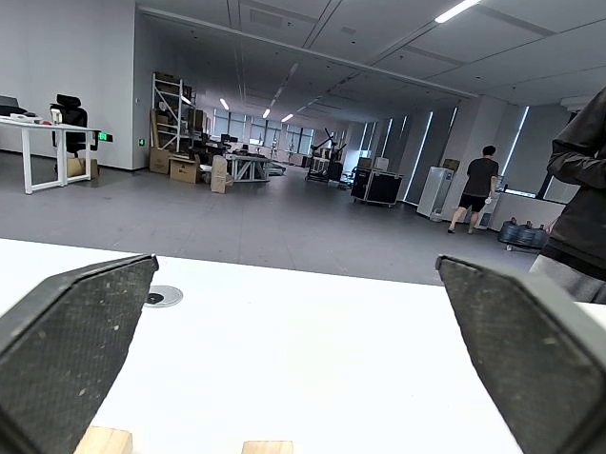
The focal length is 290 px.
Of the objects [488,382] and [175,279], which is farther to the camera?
[175,279]

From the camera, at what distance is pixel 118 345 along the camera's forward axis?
0.080m

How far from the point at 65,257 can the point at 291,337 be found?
1.202ft

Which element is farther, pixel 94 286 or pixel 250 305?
pixel 250 305

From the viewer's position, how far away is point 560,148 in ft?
3.498

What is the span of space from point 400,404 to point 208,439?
0.188 m

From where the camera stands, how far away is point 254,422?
0.780 feet

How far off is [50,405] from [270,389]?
245 millimetres

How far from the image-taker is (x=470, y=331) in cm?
7.7

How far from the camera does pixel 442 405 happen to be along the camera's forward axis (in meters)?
0.293

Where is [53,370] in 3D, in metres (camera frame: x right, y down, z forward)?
(-0.056, 0.032, 0.062)

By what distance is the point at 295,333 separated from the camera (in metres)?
0.362

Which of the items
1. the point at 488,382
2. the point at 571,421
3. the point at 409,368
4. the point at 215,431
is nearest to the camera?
the point at 571,421

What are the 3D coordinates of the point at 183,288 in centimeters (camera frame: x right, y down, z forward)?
(-17.2, 8.9, 41.0)

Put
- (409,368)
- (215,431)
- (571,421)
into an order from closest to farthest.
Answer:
1. (571,421)
2. (215,431)
3. (409,368)

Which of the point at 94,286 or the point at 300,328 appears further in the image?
the point at 300,328

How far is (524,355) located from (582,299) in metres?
1.304

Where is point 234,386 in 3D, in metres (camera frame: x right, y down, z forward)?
(-0.065, 0.154, 0.268)

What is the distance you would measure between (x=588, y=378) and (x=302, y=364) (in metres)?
0.295

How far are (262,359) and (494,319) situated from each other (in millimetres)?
286

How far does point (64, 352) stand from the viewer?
0.065 meters

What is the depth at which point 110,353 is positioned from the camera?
7.6 centimetres

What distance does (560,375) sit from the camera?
0.189ft
